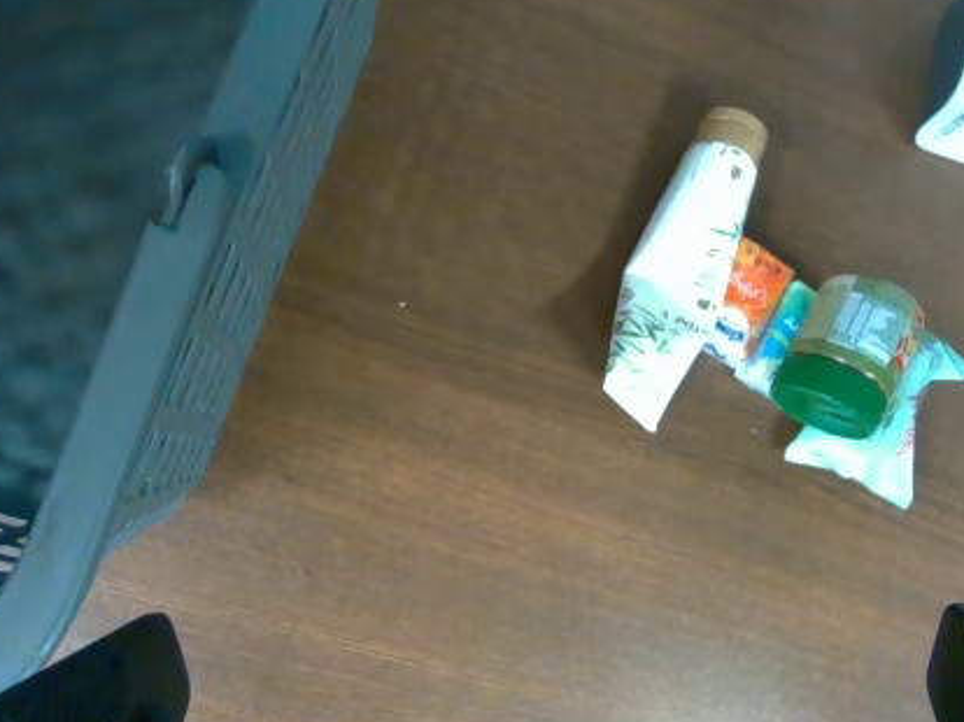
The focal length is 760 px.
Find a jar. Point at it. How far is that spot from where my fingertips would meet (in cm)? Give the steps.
Where the fingertips would meet: at (556, 653), depth ≈ 9.5 cm
Jar: at (853, 350), depth ≈ 43.4 cm
Forward = object depth − fingertip depth = 43.4 − 9.5 = 33.9 cm
Right of the fingertips ≈ 16.7 cm
Down from the fingertips ≈ -5.4 cm
Total distance = √(forward² + right² + down²) = √(33.9² + 16.7² + (-5.4)²) = 38.2 cm
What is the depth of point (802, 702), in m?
0.49
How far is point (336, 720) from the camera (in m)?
0.43
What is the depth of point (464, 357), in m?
0.47
